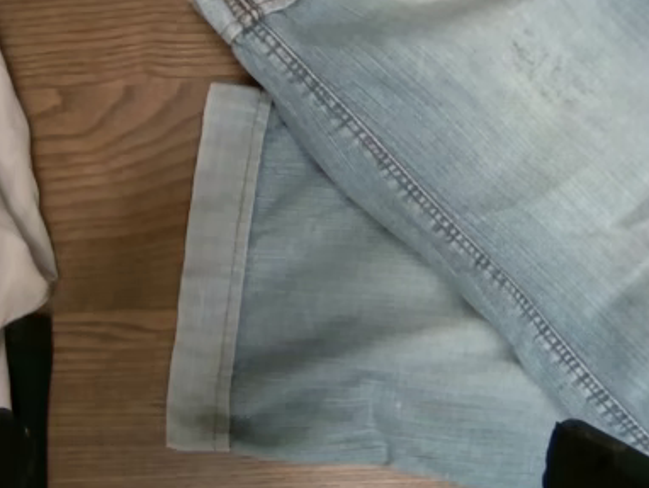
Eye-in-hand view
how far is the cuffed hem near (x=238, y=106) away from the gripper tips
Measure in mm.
230 millimetres.
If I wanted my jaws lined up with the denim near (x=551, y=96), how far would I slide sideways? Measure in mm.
Right 143 millimetres.
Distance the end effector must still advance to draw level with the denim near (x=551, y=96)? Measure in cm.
23.1 centimetres.
